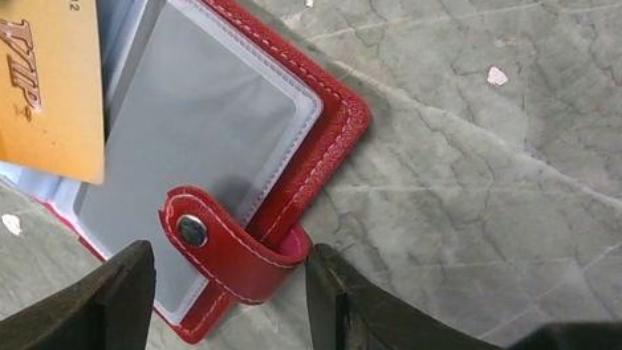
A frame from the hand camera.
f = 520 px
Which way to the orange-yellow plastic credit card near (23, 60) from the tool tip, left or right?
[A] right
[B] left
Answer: [B] left
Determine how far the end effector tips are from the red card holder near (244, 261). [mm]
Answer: 12 mm
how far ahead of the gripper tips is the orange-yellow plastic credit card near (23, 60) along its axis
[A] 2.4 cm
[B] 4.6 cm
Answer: [B] 4.6 cm
